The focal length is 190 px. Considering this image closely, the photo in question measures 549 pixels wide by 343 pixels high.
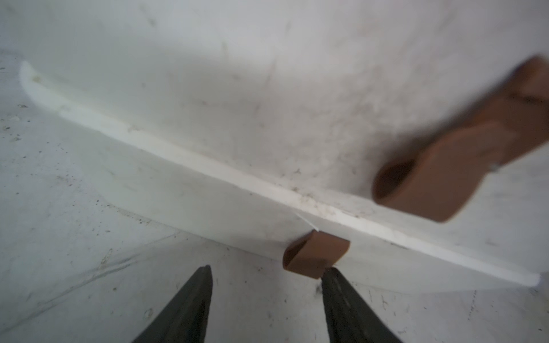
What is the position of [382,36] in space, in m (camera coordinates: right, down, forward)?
(0.021, -0.023, 0.035)

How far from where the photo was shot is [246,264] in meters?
0.131

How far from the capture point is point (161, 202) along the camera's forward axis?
9.9 centimetres

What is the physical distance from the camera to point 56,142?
0.422 ft

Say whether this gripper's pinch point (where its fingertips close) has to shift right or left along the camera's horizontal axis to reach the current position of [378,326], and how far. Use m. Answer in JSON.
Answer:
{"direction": "right", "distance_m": 0.034}

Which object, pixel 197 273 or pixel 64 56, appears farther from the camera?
pixel 197 273

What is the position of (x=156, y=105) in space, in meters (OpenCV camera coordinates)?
(-0.033, -0.017, 0.056)

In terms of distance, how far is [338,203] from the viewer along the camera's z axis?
78 millimetres

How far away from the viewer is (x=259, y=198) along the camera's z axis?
7.7cm

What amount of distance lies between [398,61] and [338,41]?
0.040 feet

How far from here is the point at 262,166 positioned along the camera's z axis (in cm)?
6.8

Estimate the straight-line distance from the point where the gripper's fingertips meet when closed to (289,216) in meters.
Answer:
0.034

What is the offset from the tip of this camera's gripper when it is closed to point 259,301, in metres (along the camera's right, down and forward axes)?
(-0.007, 0.029, 0.028)

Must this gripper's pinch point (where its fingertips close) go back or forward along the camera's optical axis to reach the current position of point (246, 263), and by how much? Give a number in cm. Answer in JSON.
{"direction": "forward", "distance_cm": 3.6}

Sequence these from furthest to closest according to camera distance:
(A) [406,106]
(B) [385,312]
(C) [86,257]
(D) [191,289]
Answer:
(B) [385,312] → (C) [86,257] → (D) [191,289] → (A) [406,106]

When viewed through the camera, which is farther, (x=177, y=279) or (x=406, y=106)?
(x=177, y=279)

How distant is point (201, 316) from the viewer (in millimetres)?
83

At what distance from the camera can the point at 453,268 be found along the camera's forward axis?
0.323 feet

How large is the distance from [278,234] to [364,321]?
4.9 cm

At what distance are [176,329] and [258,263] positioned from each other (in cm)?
7.7

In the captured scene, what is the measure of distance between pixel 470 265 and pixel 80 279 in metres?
0.198

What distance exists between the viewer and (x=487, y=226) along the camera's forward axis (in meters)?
0.073

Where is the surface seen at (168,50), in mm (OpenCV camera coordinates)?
(-23, -25, 43)

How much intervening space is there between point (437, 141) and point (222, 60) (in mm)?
48

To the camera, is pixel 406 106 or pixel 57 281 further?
pixel 57 281

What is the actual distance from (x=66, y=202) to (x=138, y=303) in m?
0.071

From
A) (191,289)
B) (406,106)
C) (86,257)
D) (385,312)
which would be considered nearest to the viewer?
(406,106)
